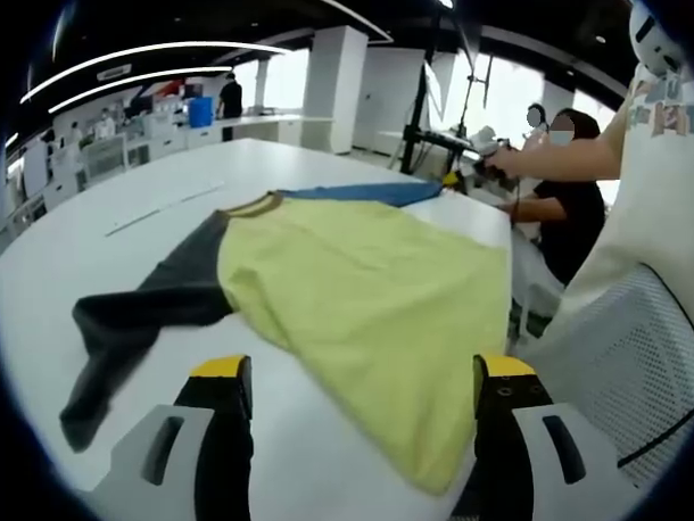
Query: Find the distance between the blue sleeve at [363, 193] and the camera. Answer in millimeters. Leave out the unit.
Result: 473
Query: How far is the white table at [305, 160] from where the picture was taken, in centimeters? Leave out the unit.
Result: 68.0
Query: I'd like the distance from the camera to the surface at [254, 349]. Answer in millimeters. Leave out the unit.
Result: 179
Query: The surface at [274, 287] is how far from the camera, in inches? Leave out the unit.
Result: 9.2
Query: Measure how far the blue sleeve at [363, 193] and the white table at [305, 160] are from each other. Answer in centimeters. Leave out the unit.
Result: 31.0
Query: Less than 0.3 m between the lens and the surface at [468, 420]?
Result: Yes
